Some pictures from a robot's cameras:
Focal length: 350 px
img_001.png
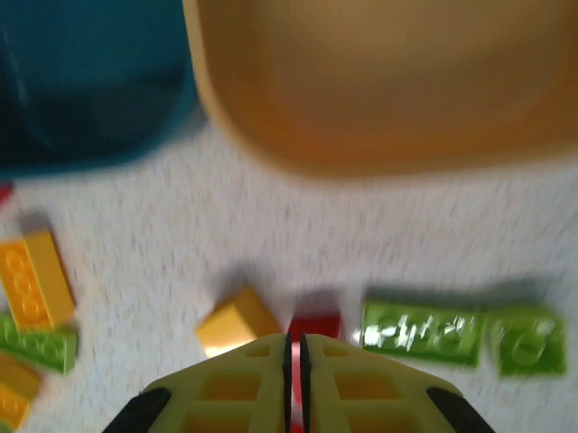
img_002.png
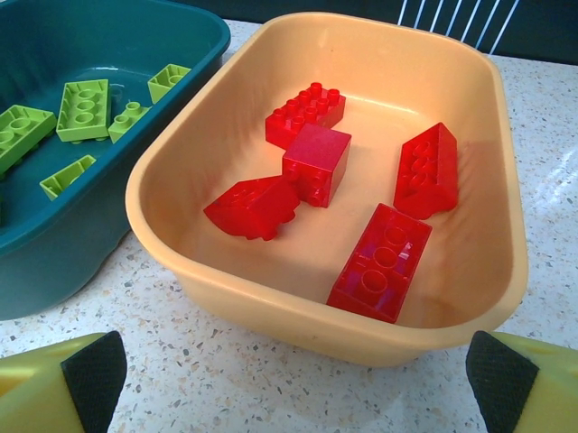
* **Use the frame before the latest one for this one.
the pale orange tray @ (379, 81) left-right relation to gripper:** right
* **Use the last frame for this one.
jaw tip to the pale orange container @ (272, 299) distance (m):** 0.029
